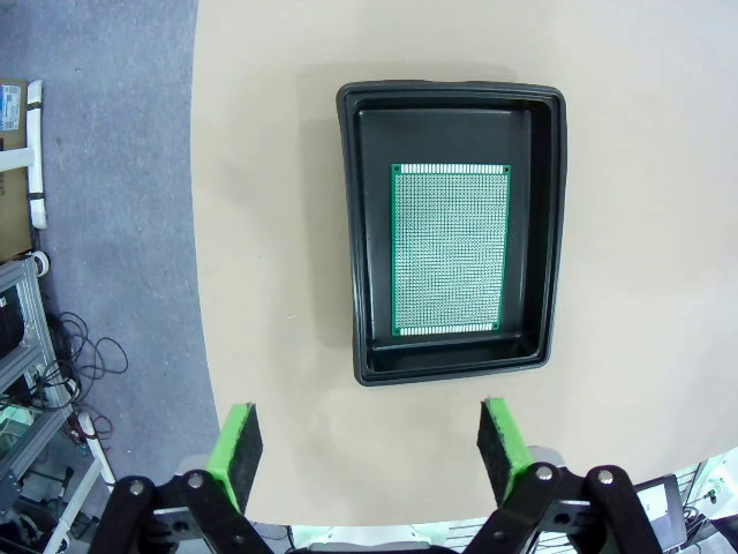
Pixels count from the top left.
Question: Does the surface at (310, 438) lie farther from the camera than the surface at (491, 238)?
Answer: Yes.

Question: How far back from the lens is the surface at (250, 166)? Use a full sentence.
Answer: The surface at (250, 166) sits 249 mm from the camera.

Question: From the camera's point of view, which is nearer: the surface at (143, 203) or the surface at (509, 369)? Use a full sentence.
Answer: Comparing the surface at (143, 203) with the surface at (509, 369), the nearer to the camera is the surface at (509, 369).

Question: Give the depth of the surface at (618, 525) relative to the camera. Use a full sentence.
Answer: The depth of the surface at (618, 525) is 72 mm.

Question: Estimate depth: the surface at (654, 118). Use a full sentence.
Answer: Relative to the camera, the surface at (654, 118) sits at a depth of 249 mm.

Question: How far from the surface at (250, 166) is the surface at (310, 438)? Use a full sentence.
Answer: The real-world distance between the surface at (310, 438) and the surface at (250, 166) is approximately 216 mm.

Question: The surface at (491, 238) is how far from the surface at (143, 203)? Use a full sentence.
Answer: The straight-line distance between the surface at (143, 203) and the surface at (491, 238) is 1121 mm.

